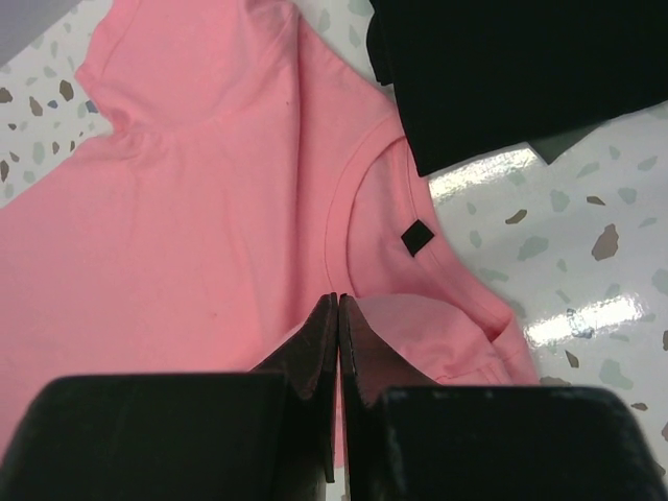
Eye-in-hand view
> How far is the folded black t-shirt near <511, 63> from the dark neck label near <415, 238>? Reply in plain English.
The distance is about 11.7 centimetres.
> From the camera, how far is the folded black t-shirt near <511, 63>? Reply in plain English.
It's roughly 22.5 centimetres from the lens.
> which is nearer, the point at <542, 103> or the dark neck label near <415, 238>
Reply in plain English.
The point at <542, 103> sits closer.
